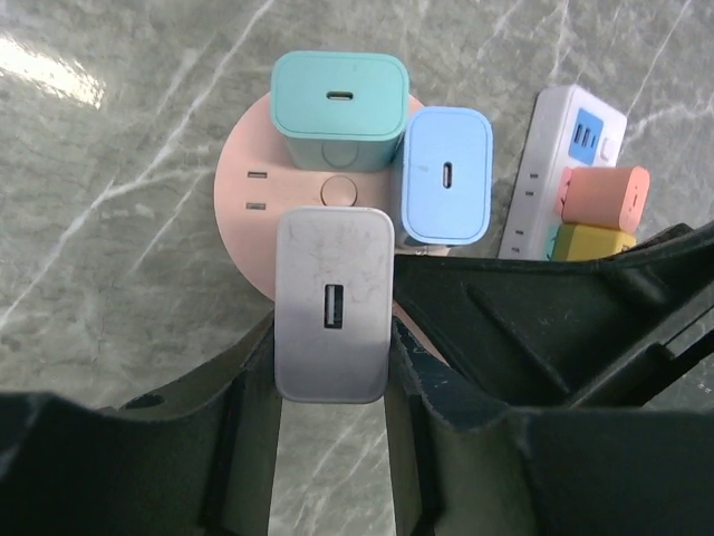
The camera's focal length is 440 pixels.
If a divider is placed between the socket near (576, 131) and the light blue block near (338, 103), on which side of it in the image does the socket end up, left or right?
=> right
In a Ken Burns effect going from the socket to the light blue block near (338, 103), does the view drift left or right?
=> left
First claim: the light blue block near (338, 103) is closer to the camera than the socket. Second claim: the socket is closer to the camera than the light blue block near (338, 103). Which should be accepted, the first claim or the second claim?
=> the first claim
